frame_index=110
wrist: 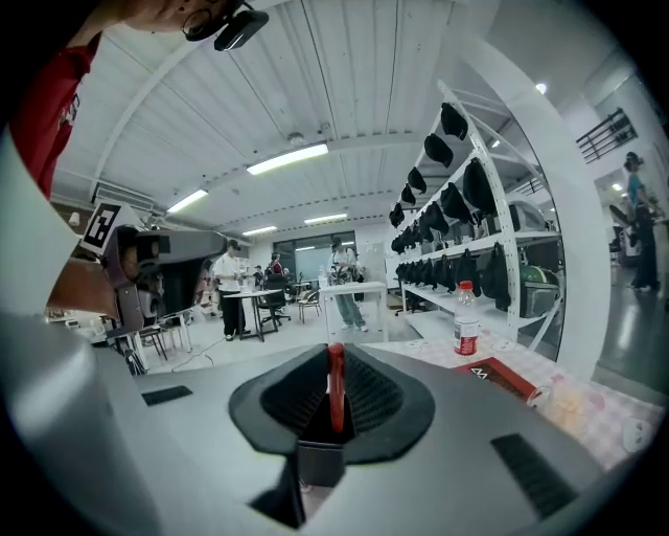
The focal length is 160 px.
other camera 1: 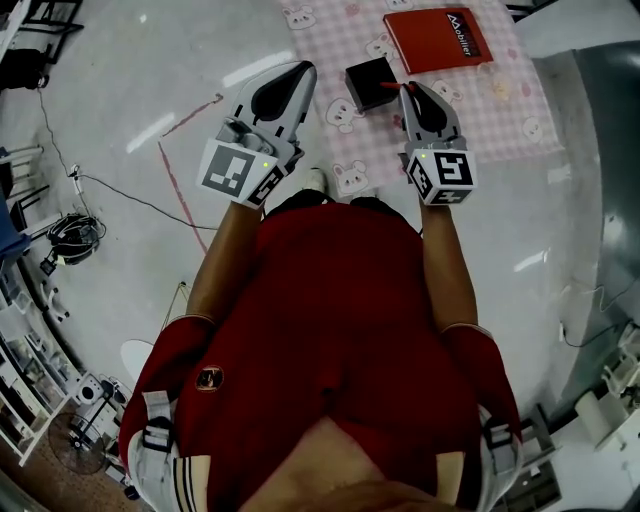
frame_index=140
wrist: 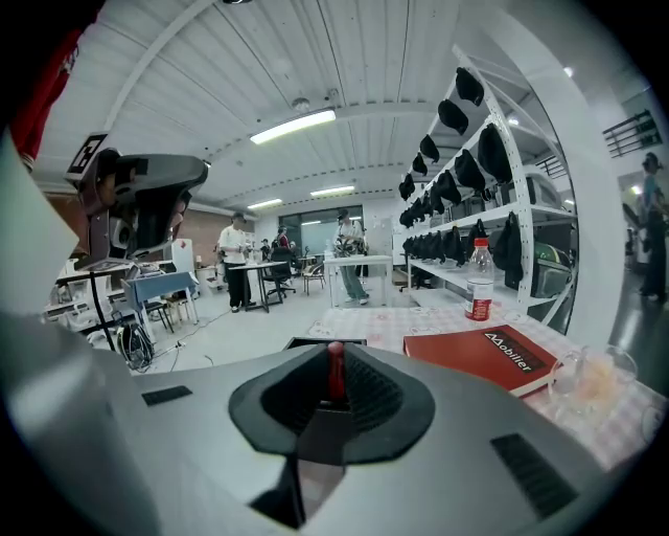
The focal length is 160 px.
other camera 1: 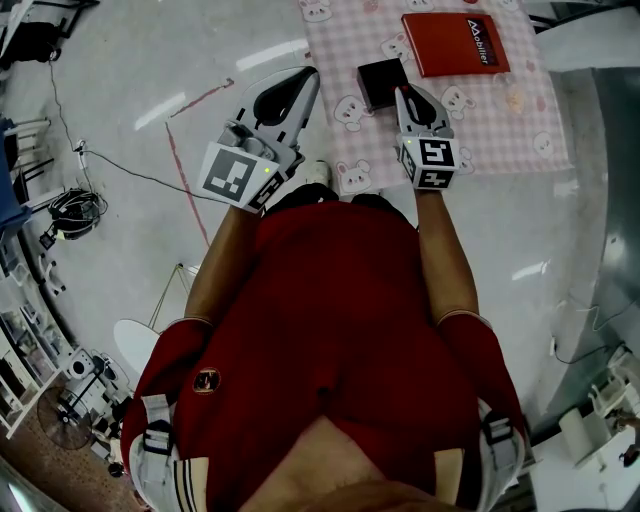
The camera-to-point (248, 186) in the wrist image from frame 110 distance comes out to 9.3 feet.
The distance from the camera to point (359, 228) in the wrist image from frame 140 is 8.3 feet.
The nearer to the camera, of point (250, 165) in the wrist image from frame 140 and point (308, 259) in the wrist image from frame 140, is point (250, 165) in the wrist image from frame 140.
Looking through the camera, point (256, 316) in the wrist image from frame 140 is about 7.4 feet away.
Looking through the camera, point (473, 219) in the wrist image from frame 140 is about 2.4 feet away.
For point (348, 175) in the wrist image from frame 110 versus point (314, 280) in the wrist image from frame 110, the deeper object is point (314, 280) in the wrist image from frame 110.
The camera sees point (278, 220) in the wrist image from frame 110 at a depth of 14.9 feet.
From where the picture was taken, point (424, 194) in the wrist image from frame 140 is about 4.5 feet away.
